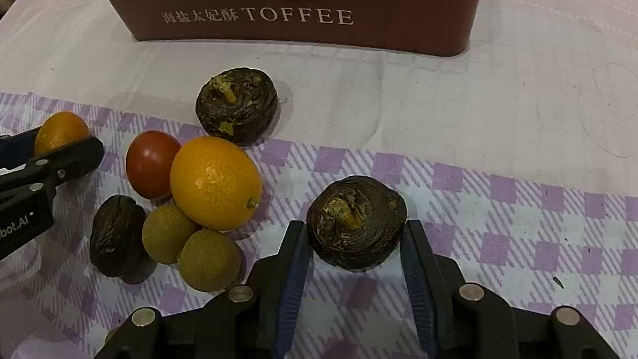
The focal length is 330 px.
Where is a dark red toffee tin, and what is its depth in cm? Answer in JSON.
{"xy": [302, 18], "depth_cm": 16.1}
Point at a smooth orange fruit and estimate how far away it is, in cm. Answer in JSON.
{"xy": [215, 182], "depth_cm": 11.3}
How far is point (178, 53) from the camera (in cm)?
18.4
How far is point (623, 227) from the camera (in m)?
0.12
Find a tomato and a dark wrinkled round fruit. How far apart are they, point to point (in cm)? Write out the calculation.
Tomato: pixel (152, 163), depth ≈ 12.3 cm
Dark wrinkled round fruit: pixel (356, 220), depth ≈ 11.1 cm
Offset in the image plane ≈ 8.9 cm
Depth offset = 12.3 − 11.1 = 1.2 cm
Total distance = √(offset in the image plane² + depth offset²) = √(8.9² + 1.2²) = 9.0 cm
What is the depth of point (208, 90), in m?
0.14
